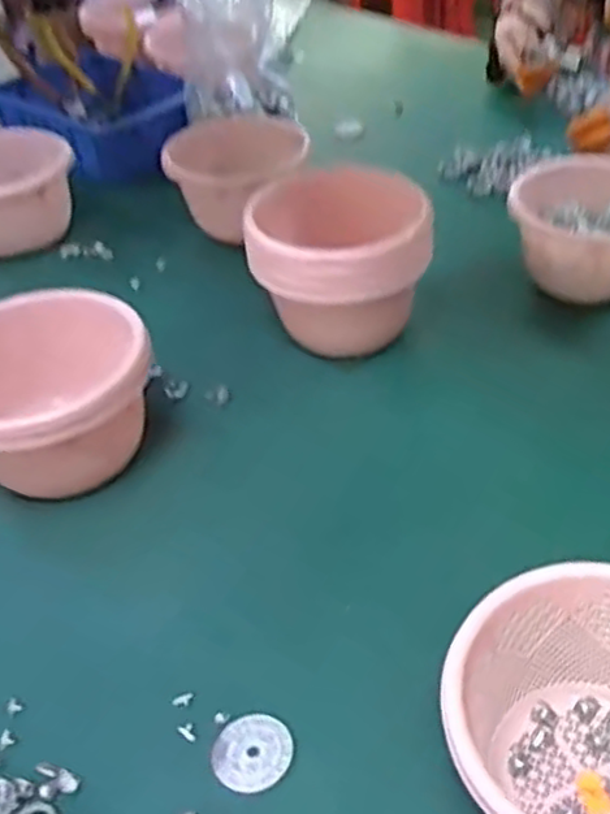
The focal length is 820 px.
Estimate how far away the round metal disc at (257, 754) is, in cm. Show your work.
Endpoints: (211, 753), (294, 753)
Real size ~ 4.6 cm
Size in the image = 294 - 211 = 83 px
Distance from the camera = focal length * real size / size in the image = 820 * 4.6 / 83 = 45.4 cm
